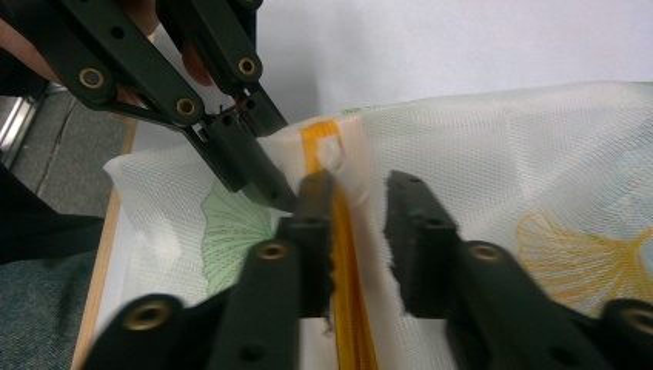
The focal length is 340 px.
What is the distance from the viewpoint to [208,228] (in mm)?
125

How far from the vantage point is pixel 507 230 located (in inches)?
4.82

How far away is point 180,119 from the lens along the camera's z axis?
90mm

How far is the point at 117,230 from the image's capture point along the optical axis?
0.141 metres

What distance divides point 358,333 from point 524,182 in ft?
0.306

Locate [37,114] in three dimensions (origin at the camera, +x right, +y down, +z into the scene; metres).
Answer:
(-0.915, -0.221, 1.055)

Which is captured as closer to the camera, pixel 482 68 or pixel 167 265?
pixel 167 265

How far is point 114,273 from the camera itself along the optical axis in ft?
0.434

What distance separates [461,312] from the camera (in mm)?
63

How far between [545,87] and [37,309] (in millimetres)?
313

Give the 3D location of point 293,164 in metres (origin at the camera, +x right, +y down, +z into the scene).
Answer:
(-0.009, -0.006, 0.096)

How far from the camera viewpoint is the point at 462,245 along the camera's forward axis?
68 millimetres

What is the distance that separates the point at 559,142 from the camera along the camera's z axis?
0.141m

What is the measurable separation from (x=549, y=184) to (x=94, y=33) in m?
0.163

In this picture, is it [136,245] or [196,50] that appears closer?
[196,50]

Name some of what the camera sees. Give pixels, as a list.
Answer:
- orange zipper (347, 309)

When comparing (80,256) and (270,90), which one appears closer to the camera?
(270,90)

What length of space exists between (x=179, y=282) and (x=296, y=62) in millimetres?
127
